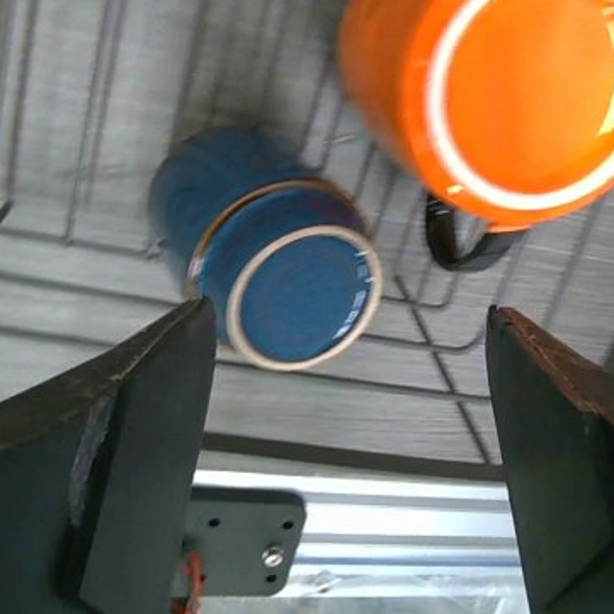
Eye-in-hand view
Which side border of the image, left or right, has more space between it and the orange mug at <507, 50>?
Left.
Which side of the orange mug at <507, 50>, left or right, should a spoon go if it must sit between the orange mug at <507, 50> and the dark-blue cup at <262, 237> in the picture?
Left.
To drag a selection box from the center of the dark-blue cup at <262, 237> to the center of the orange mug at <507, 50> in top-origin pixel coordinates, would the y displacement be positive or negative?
Negative.
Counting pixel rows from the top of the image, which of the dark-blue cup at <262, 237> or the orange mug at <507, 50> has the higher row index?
The dark-blue cup.
